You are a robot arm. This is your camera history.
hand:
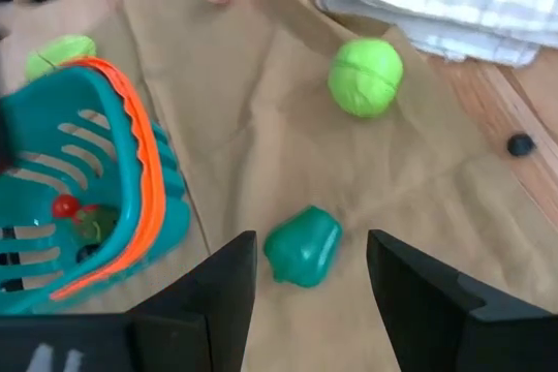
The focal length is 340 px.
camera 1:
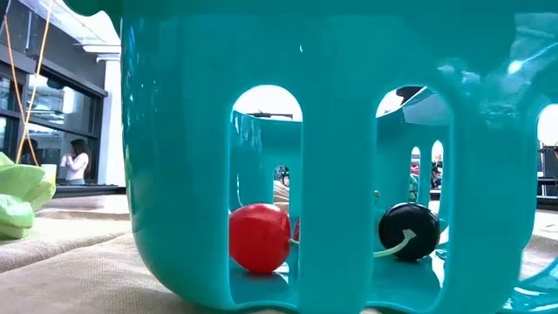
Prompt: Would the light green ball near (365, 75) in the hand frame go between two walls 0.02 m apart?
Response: no

